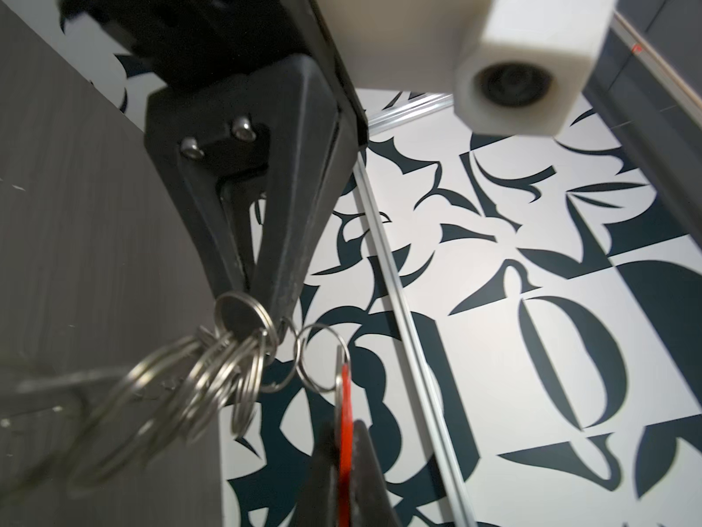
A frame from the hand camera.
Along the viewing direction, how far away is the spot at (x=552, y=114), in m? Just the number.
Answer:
0.088
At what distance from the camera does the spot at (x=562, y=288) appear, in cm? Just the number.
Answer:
56.6
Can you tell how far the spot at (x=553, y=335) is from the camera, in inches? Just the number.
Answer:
21.3
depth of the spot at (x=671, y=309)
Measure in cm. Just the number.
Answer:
52.0
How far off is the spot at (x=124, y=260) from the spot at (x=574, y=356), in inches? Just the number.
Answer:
30.3
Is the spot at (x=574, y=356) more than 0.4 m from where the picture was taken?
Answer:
Yes
